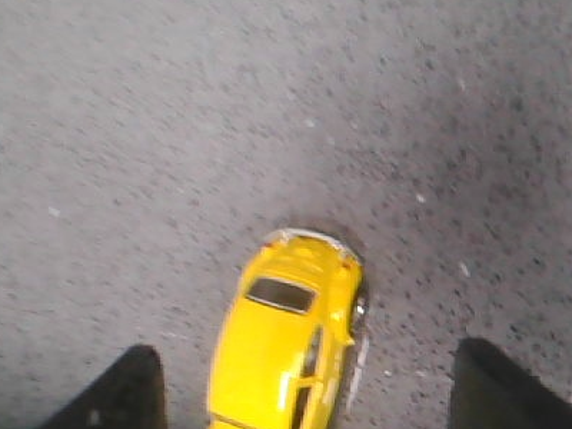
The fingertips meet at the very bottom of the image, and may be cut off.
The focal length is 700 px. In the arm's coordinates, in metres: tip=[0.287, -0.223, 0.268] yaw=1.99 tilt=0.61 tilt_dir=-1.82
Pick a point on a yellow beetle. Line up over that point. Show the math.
Yellow beetle: at (295, 318)
Where the gripper would land: (491, 327)
Gap right in the image: about -0.059 m
Gap up in the image: about 0.002 m
Image right, in the arm's axes = (cos(yaw), sin(yaw)) = (cos(1.99), sin(1.99)) = (-0.407, 0.913)
Image up, in the arm's axes = (-sin(yaw), cos(yaw)) = (-0.913, -0.407)
Move = gap right * image right + gap up * image up = -0.059 * (-0.407, 0.913) + 0.002 * (-0.913, -0.407) = (0.022, -0.055) m
Goal = tip + move = (0.287, -0.223) + (0.022, -0.055) = (0.309, -0.278) m
Distance to move = sqrt(0.022^2 + (-0.055)^2) = 0.059 m
Lined up to begin with (within 0.02 m)? 0.059 >= 0.02, so no
